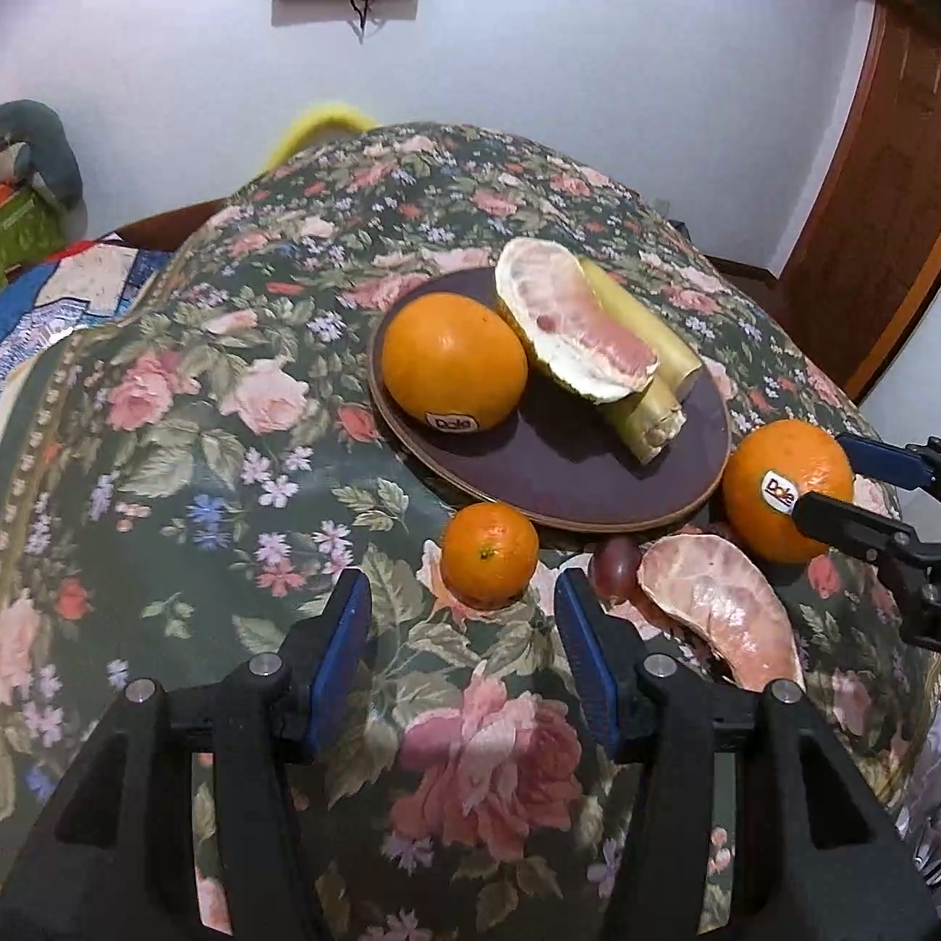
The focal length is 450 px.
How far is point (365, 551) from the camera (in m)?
0.157
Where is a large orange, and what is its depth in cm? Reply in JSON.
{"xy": [454, 364], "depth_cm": 16.4}
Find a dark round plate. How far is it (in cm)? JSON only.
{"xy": [554, 462], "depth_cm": 19.8}
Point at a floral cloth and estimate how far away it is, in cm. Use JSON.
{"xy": [196, 462], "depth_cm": 16.1}
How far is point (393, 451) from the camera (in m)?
0.188
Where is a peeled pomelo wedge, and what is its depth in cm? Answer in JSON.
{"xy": [574, 341], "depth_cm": 18.2}
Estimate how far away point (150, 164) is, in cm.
88.6
